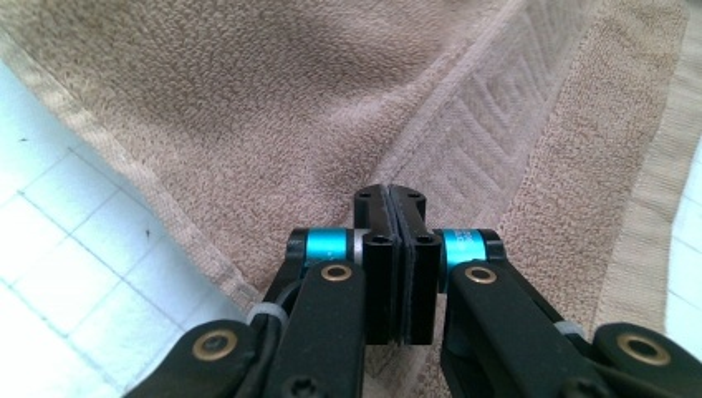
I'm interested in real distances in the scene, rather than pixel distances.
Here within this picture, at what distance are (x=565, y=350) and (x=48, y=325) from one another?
0.13m

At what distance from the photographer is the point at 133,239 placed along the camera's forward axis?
0.11 meters

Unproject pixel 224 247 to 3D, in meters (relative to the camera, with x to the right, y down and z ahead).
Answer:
(-0.033, 0.013, 0.094)

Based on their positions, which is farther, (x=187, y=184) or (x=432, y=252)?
(x=187, y=184)

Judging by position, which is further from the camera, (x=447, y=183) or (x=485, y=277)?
(x=447, y=183)

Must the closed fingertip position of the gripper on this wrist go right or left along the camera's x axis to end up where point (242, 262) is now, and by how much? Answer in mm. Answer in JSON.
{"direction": "left", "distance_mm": 38}

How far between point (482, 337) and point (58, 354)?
0.364ft

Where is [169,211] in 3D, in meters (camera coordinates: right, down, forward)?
(-0.049, 0.003, 0.098)

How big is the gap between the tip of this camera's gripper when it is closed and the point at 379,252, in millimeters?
36

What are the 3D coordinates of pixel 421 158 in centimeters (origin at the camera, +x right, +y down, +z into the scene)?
(2.4, -1.4, 12.2)

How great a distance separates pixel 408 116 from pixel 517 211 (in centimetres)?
4.9

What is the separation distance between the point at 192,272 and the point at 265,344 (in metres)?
0.05

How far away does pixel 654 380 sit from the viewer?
0.05 meters

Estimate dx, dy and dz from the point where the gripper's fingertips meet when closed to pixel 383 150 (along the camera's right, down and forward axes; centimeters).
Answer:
(0.1, -2.4, 0.6)

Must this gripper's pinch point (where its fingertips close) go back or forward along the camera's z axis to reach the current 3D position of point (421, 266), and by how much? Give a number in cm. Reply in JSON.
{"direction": "back", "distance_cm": 3.6}

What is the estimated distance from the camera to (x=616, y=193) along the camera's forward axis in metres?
0.13

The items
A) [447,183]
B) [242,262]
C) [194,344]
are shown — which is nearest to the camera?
[194,344]

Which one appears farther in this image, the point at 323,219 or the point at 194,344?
the point at 323,219

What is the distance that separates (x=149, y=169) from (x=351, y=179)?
58mm

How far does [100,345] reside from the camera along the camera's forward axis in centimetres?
10.0

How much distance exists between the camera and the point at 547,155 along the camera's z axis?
13.8 centimetres

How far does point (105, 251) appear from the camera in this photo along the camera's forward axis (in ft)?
0.36

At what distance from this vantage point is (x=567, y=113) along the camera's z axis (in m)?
0.16

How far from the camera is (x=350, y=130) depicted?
121mm

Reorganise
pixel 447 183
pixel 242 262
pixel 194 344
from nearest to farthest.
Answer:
pixel 194 344
pixel 242 262
pixel 447 183

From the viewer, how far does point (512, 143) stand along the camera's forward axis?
0.14m

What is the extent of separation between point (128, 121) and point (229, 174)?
0.04 metres
